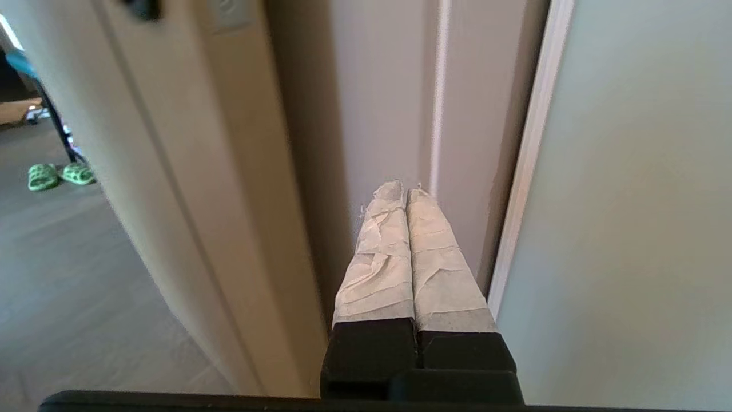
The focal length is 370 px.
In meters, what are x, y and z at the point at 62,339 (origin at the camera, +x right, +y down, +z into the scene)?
(-0.956, 0.408, 1.163)

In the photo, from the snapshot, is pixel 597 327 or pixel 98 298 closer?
pixel 597 327

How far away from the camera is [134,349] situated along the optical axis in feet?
3.700

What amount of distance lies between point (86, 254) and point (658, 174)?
1.856 m

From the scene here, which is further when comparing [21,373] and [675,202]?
[21,373]

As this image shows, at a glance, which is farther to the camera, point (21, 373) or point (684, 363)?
point (21, 373)

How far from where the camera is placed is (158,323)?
3.993 ft

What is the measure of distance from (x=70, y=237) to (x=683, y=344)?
2023 mm

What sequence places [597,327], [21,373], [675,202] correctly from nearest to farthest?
[675,202] → [597,327] → [21,373]

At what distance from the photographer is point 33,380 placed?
105.1cm

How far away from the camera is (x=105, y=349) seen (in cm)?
112.9

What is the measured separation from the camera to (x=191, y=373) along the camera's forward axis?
1059 millimetres

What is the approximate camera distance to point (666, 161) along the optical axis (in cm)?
21.3

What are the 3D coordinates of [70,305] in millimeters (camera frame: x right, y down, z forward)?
(-1028, 330, 1280)

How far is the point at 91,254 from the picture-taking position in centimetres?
151.7

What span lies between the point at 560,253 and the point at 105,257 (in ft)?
5.635

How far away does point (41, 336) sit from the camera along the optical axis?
117.1 cm

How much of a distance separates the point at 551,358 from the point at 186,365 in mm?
1065

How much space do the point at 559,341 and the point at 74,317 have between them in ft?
4.879

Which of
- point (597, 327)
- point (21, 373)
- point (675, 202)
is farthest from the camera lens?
point (21, 373)

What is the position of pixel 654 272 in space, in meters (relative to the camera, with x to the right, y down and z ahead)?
(0.183, 0.040, 0.235)

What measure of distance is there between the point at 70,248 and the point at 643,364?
1923 mm

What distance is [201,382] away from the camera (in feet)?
3.393
